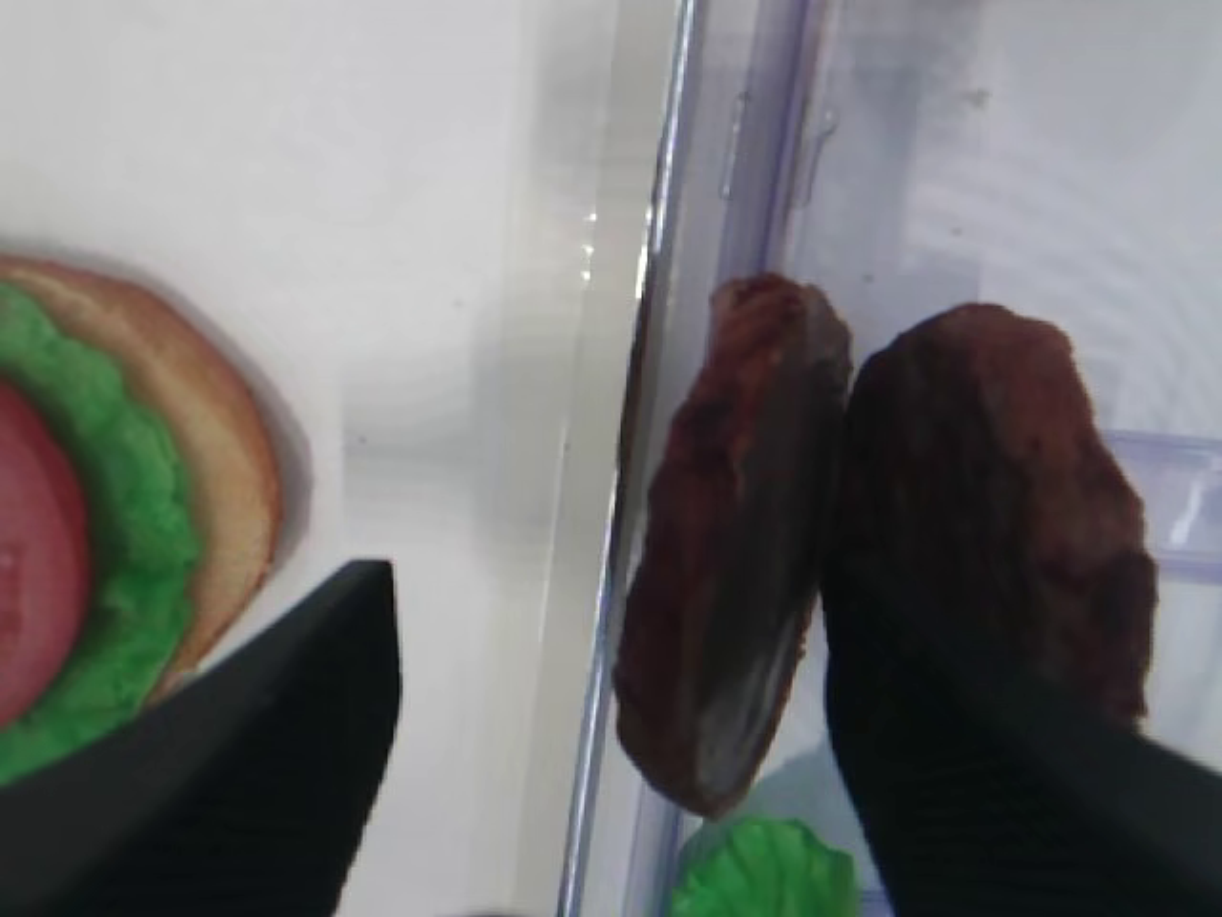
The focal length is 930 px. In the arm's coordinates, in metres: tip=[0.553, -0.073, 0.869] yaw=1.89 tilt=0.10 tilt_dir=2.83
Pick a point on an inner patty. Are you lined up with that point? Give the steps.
Inner patty: at (737, 648)
Spot straight below the gripper: (611, 609)
Gap right in the image ≈ 0.018 m
Gap up in the image ≈ -0.007 m
Image right, in the arm's axes = (cos(yaw), sin(yaw)) = (cos(1.89), sin(1.89)) = (-0.314, 0.949)
Image up, in the arm's axes = (-sin(yaw), cos(yaw)) = (-0.949, -0.314)
Move = gap right × image right + gap up × image up = 0.018 × (-0.314, 0.949) + (-0.007) × (-0.949, -0.314) = (0.001, 0.019) m
New position = tip + move = (0.553, -0.073) + (0.001, 0.019) = (0.554, -0.054) m
Distance to move = √(0.001² + 0.019²) = 0.019 m
Lined up (within 0.02 m)? 0.019 < 0.02, so yes
